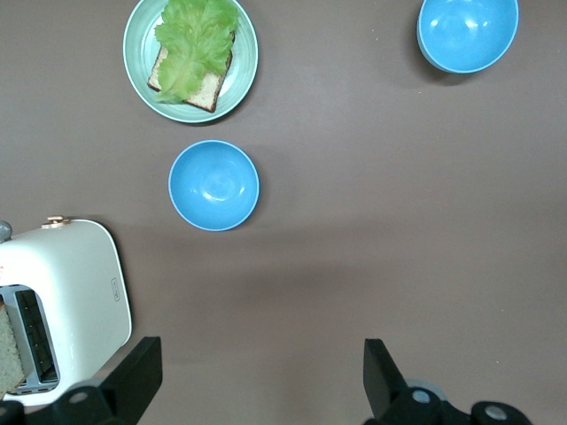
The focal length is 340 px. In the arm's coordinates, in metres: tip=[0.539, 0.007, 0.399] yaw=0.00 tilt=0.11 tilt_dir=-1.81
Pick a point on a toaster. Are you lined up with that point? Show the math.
Toaster: pixel (64, 296)
Going straight down, the gripper lands at: (286, 204)
Error right in the picture: about -0.281 m
Error up in the picture: about -0.089 m
Picture right, in the arm's axes = (cos(yaw), sin(yaw)) = (cos(0.00), sin(0.00)) = (1.000, 0.000)
Picture up, in the arm's axes = (-sin(yaw), cos(yaw)) = (0.000, 1.000)
Move = error right * picture right + error up * picture up = -0.281 * (1.000, 0.000) + (-0.089) * (0.000, 1.000) = (-0.281, -0.089) m
Target = tip + move = (0.539, 0.007) + (-0.281, -0.089) = (0.258, -0.082) m
Distance to move = sqrt((-0.281)^2 + (-0.089)^2) = 0.295 m
Lined up (within 0.02 m)? 0.295 >= 0.02, so no
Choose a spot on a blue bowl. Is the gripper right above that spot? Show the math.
Blue bowl: pixel (213, 177)
Going straight down, the gripper lands at: (286, 204)
Error right in the picture: about -0.115 m
Error up in the picture: about 0.047 m
Picture right, in the arm's axes = (cos(yaw), sin(yaw)) = (cos(0.00), sin(0.00)) = (1.000, 0.000)
Picture up, in the arm's axes = (-sin(yaw), cos(yaw)) = (0.000, 1.000)
Move = error right * picture right + error up * picture up = -0.115 * (1.000, 0.000) + 0.047 * (0.000, 1.000) = (-0.115, 0.047) m
Target = tip + move = (0.539, 0.007) + (-0.115, 0.047) = (0.424, 0.054) m
Distance to move = sqrt((-0.115)^2 + 0.047^2) = 0.124 m
Lined up (within 0.02 m)? 0.124 >= 0.02, so no
